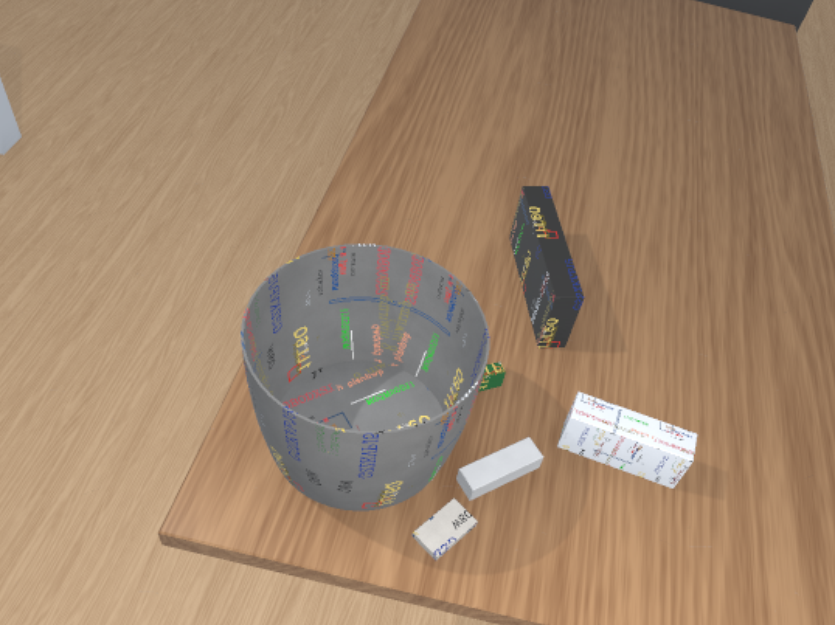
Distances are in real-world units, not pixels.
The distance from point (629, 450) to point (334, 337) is 34.5 cm.
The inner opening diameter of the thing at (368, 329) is 21.9 cm.
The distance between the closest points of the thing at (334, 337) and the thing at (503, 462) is 1.6 cm.
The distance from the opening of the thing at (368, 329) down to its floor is 16.8 cm.
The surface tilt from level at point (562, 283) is 0 deg.
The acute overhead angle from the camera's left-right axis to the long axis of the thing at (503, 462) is 28 deg.
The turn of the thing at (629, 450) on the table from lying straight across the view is 21 deg.
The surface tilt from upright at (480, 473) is 90 deg.
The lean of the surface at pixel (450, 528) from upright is 90 deg.
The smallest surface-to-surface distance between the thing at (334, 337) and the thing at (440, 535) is 2.9 cm.
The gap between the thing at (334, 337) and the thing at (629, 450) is 11.1 cm.
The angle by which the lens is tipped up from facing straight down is 42 deg.
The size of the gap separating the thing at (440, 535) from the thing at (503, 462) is 1.4 cm.
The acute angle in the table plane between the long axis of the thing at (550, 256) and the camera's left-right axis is 84 deg.
